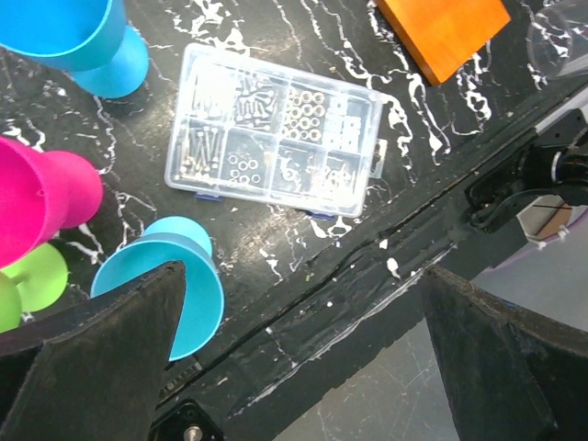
If something is placed just right of the pink cup seen at (10, 193) in the picture, is it on the side of the pink cup seen at (10, 193) that faces the blue cup seen at (175, 239)?
Yes

If the pink cup seen at (10, 193) were spun around to face directly away from the blue cup seen at (175, 239), which side of the picture would it be facing, right or left?
Left

